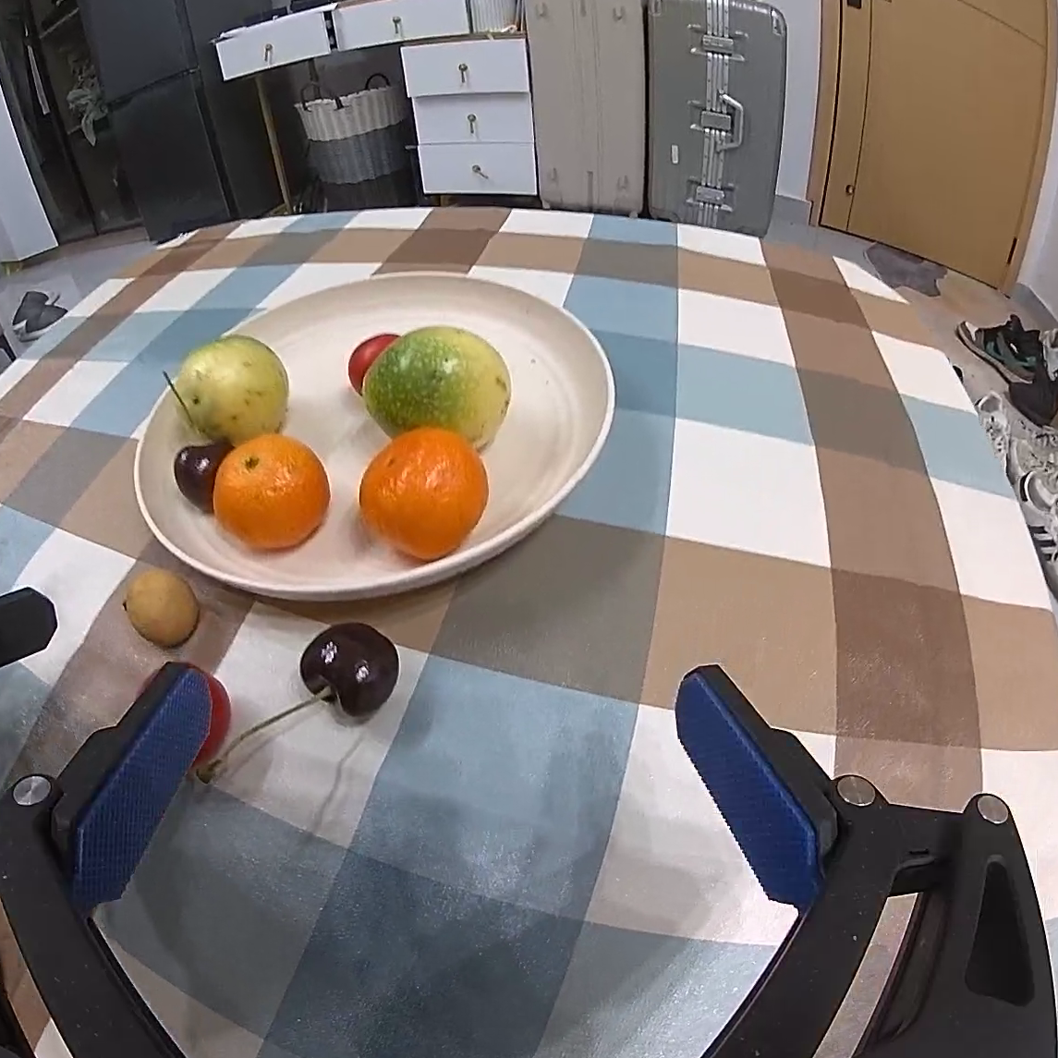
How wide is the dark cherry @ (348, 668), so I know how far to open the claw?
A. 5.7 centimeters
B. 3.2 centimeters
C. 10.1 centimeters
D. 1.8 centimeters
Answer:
B. 3.2 centimeters
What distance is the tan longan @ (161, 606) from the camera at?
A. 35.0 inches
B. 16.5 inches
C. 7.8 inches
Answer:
C. 7.8 inches
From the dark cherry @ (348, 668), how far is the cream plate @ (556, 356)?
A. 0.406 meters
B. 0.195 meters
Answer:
B. 0.195 meters
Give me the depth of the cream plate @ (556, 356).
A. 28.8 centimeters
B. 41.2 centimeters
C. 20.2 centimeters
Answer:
A. 28.8 centimeters
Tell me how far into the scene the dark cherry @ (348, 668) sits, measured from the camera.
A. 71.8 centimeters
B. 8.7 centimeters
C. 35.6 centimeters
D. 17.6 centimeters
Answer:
D. 17.6 centimeters
